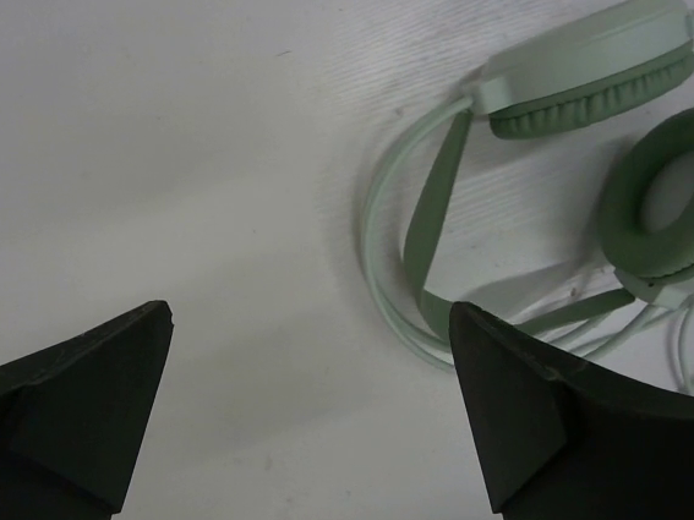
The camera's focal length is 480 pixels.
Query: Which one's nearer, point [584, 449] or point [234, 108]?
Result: Point [584, 449].
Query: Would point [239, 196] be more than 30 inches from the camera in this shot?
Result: No.
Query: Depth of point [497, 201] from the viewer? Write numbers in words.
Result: Thirteen inches.
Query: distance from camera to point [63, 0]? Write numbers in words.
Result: Eleven inches.
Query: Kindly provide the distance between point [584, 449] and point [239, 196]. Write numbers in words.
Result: Eleven inches.
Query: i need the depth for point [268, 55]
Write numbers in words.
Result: Twelve inches.
